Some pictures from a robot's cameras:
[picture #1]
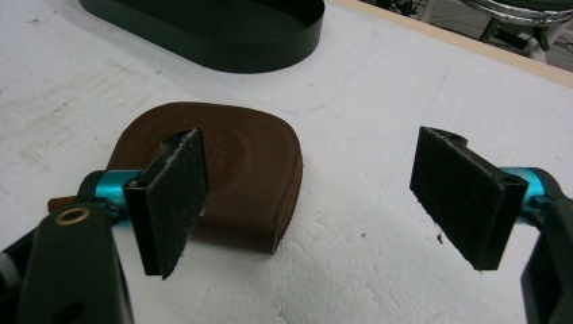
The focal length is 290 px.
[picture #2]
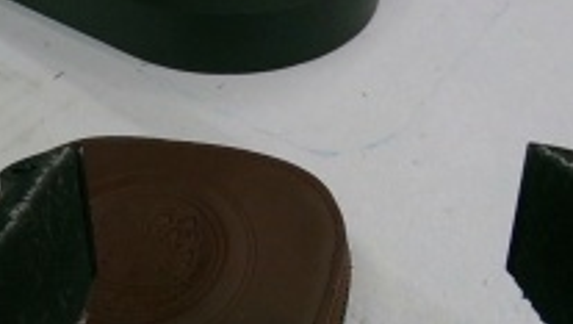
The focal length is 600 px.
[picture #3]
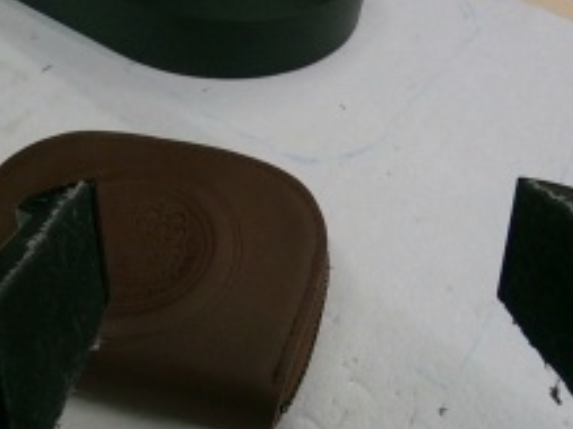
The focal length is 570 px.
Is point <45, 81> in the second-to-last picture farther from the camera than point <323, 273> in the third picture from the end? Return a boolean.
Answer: true
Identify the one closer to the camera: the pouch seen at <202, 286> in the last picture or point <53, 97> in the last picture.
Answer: pouch seen at <202, 286> in the last picture
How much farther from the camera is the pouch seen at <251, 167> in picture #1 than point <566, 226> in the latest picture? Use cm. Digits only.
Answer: 6.8
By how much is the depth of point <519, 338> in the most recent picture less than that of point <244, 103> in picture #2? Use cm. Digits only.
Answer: 6.4
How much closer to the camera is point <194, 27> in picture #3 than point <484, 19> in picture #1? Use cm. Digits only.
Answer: 151.9
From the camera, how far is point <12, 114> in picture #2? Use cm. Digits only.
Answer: 24.1
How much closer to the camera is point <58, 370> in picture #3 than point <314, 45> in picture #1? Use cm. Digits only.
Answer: 19.7
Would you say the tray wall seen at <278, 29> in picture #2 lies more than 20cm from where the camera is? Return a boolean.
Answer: true
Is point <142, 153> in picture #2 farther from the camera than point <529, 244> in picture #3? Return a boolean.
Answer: true
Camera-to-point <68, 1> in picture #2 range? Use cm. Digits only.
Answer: 27.6
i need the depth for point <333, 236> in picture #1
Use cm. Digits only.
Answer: 16.8
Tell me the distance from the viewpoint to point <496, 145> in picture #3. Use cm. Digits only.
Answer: 25.2
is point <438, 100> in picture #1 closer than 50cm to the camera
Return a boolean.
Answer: true
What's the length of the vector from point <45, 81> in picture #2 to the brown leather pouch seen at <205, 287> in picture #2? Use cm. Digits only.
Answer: 14.8
